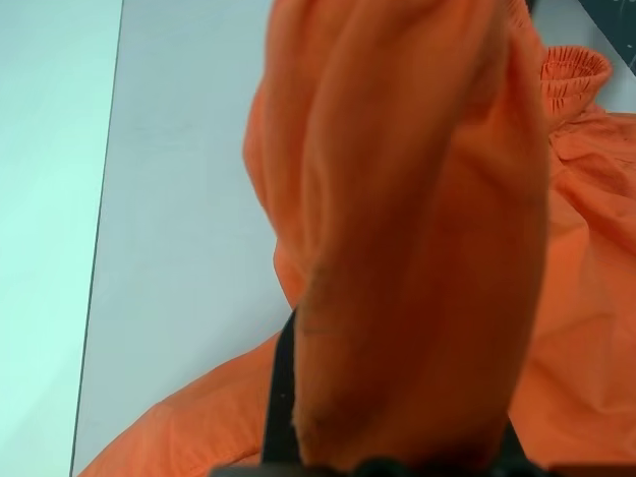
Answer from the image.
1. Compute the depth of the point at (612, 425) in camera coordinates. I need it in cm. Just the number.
15.1
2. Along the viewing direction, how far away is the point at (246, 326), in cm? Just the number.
24.6
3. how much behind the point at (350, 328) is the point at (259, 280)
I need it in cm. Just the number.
18.2
